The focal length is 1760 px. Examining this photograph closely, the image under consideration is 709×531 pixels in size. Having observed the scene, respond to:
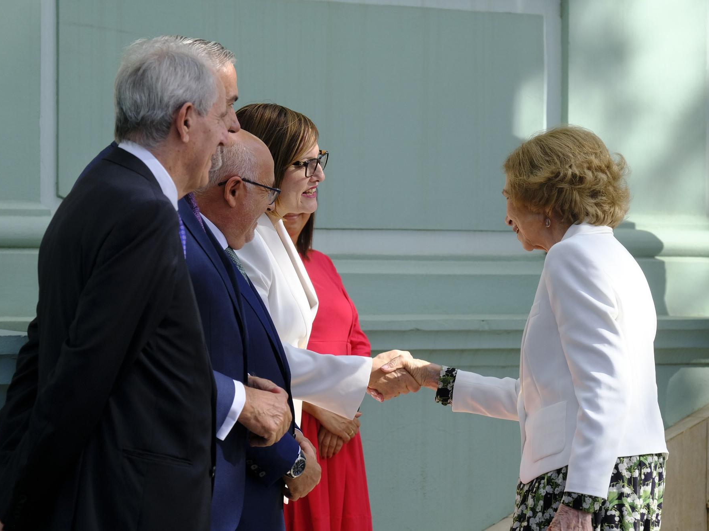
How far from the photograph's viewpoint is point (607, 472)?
440 centimetres

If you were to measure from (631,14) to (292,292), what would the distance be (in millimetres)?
4584

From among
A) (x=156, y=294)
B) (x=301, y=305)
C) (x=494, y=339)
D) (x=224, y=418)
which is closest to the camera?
(x=156, y=294)

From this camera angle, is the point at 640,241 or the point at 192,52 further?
the point at 640,241

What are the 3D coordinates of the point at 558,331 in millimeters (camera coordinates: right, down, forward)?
(553, 179, 4754)

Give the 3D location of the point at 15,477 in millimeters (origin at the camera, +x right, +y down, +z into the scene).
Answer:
(-636, 399, 3310)

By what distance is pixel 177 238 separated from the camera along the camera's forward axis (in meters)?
3.47

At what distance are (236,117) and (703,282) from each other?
5605 millimetres

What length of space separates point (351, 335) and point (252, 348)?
1937mm

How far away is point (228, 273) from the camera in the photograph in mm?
4389

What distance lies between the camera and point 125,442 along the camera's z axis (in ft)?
11.0

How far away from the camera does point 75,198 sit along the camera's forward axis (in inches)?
136

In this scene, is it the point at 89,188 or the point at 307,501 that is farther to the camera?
the point at 307,501

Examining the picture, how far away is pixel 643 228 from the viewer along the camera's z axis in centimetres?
945

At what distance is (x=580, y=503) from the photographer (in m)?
4.38

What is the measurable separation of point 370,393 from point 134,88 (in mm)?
2968

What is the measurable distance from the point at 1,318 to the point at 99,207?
4.07m

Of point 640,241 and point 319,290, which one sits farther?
point 640,241

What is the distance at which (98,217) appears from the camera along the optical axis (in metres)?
3.33

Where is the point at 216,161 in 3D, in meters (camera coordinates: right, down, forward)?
(-0.36, -0.27, 4.63)

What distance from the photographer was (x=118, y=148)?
3.61 meters

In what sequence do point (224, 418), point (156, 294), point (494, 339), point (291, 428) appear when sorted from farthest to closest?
point (494, 339), point (291, 428), point (224, 418), point (156, 294)

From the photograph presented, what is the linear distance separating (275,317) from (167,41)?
5.48 ft
